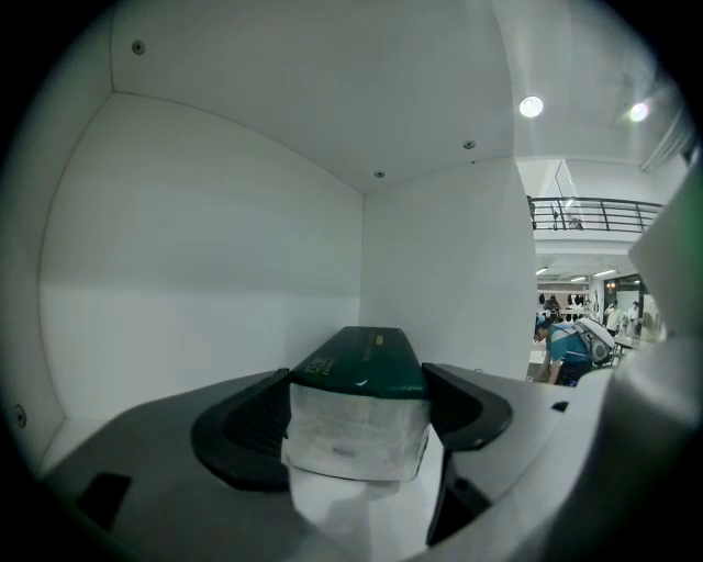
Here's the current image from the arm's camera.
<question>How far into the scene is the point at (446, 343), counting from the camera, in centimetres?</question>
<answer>Approx. 17.9 cm</answer>
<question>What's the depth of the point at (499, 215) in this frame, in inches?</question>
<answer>Approx. 5.7 in</answer>
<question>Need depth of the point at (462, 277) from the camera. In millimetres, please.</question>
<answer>Approx. 172 mm</answer>
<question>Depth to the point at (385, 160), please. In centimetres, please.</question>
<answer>Approx. 18.2 cm</answer>
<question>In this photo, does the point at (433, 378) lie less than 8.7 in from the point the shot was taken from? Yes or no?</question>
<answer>Yes</answer>
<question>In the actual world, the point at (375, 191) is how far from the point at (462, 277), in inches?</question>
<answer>Approx. 7.5 in</answer>
